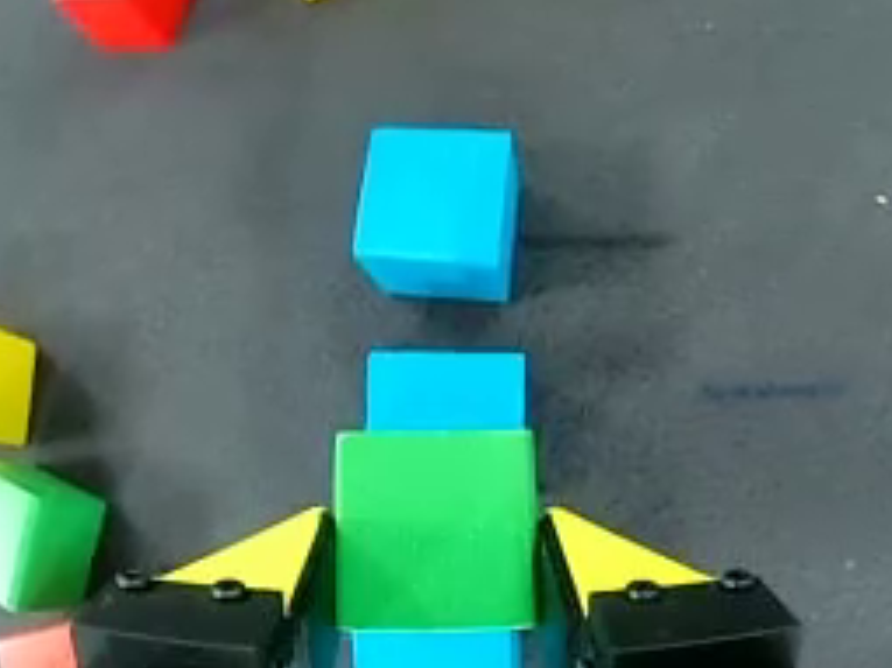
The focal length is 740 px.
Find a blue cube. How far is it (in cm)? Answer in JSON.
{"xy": [435, 208], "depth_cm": 15.1}
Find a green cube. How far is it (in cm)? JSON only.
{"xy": [435, 512], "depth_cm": 10.4}
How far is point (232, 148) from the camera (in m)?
0.20
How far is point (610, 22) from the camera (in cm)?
19.4
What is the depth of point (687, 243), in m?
0.17
